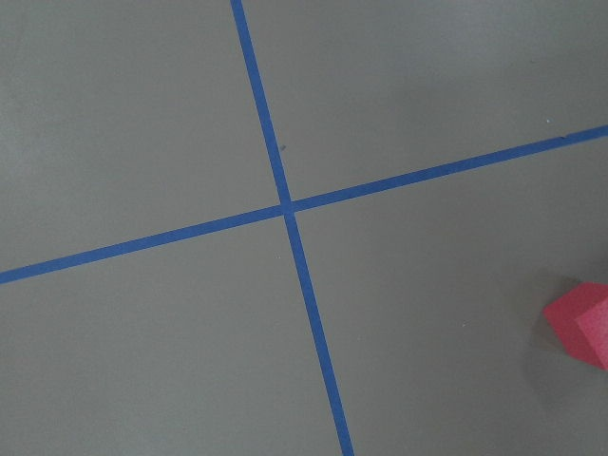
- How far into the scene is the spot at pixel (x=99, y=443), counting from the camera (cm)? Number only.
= 38.5
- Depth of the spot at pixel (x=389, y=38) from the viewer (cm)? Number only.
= 41.5
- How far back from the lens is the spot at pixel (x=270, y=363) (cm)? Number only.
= 39.4
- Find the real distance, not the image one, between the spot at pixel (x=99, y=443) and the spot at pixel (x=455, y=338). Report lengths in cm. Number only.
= 33.0
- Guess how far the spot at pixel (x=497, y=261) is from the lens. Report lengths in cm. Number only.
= 40.8
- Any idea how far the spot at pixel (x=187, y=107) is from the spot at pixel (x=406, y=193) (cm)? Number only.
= 21.5
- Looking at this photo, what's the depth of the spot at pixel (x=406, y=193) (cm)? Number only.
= 40.8
